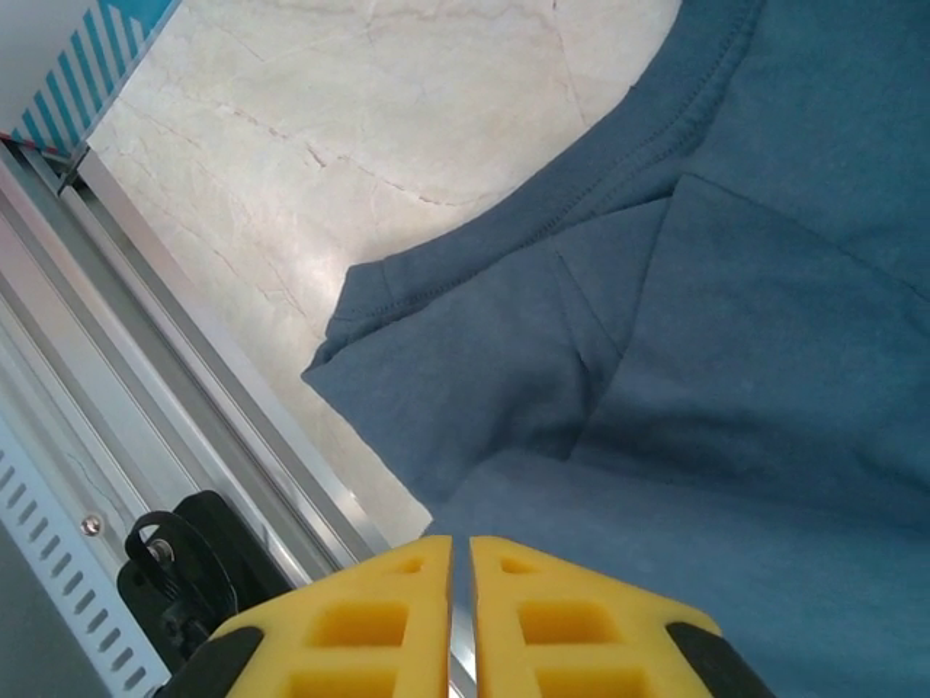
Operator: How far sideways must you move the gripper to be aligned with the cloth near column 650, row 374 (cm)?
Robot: 6.0 cm to the right
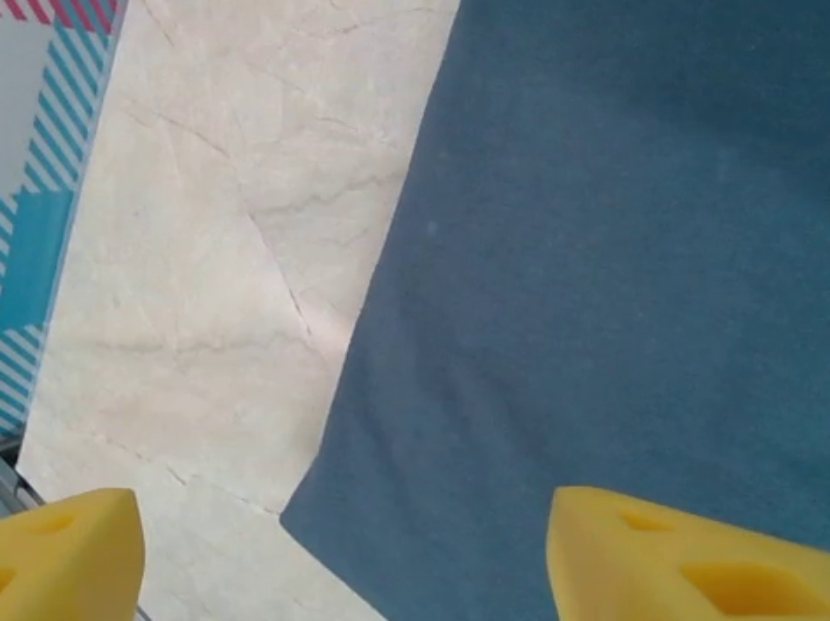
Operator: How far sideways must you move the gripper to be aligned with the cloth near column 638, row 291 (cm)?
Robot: 7.8 cm to the right
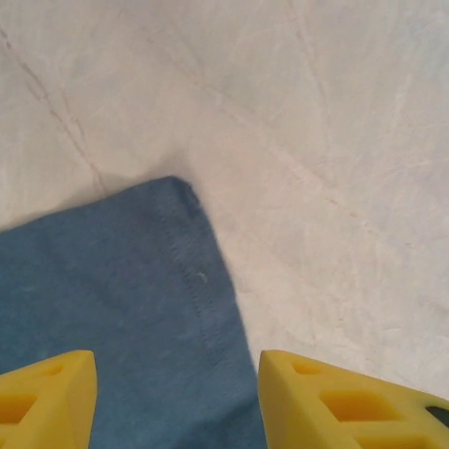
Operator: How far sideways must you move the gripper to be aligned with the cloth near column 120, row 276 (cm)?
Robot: 2.3 cm to the left
